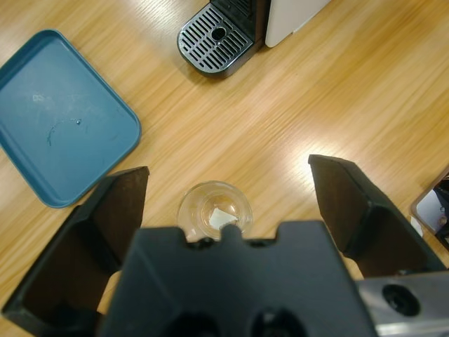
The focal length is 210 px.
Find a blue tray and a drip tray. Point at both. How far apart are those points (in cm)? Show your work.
Blue tray: pixel (67, 128), depth ~ 28.7 cm
Drip tray: pixel (211, 42), depth ~ 26.2 cm
Gap across the image ~ 22.6 cm
Depth gap = 28.7 - 26.2 = 2.5 cm
Total distance = sqrt(gap across the image**2 + depth gap**2) = sqrt(22.6**2 + 2.5**2) = 22.7 cm
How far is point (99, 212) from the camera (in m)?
0.08
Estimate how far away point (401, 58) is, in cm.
27.4
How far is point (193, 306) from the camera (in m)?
0.04
